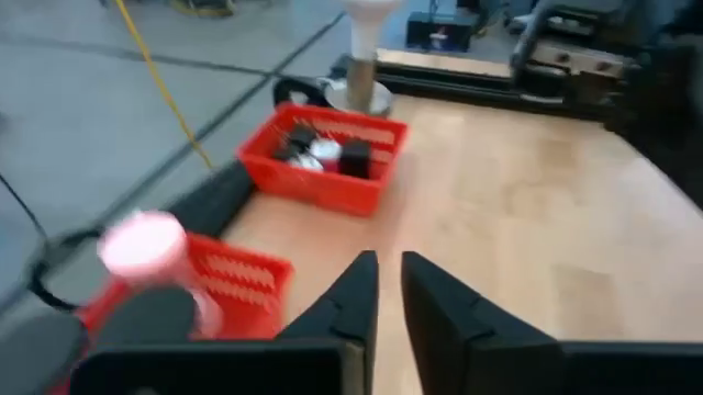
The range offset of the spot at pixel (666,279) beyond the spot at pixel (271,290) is 0.05 meters.
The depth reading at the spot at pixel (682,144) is 0.16 meters.
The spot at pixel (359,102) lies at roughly 0.49 meters from the camera.
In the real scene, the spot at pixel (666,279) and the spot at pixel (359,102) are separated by 0.38 meters, point to point.
